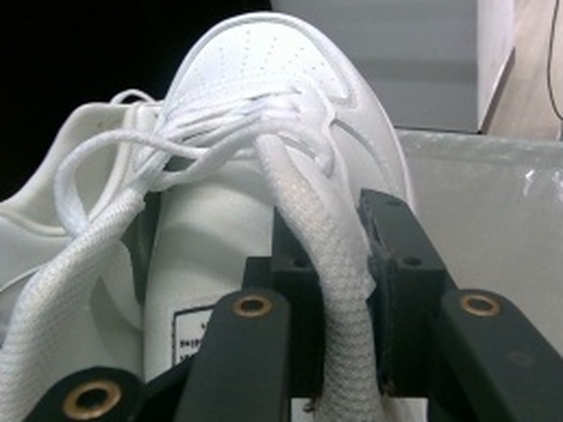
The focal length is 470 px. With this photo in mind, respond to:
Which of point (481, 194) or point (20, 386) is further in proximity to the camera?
point (481, 194)

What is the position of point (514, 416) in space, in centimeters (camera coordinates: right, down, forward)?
(2.5, 2.2, 5.0)

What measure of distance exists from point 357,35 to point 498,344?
1.74 m

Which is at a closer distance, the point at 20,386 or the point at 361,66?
the point at 20,386

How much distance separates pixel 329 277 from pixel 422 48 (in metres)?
1.68

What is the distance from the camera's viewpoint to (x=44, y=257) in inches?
8.62

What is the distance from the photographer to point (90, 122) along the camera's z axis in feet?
0.92

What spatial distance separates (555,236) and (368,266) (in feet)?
0.71

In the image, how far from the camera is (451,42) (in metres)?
1.53

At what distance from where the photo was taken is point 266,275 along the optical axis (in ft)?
0.29

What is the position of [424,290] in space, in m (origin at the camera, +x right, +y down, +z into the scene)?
(0.023, 0.013, 0.076)

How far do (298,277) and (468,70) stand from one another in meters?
1.69

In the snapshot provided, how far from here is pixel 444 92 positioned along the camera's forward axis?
165.9 cm

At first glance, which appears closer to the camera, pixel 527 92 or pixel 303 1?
pixel 303 1

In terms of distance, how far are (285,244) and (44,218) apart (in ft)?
0.74

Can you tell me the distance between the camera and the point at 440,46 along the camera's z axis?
1558 millimetres

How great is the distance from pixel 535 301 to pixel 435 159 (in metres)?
0.13

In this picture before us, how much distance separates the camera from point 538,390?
0.05m

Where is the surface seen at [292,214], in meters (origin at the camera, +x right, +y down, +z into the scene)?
(0.002, 0.001, 0.086)

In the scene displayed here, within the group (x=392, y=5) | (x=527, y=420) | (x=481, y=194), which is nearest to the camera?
(x=527, y=420)

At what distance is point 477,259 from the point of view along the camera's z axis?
25.7 centimetres

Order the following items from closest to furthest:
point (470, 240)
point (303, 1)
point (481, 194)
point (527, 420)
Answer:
point (527, 420) → point (470, 240) → point (481, 194) → point (303, 1)

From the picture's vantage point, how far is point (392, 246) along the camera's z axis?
82mm
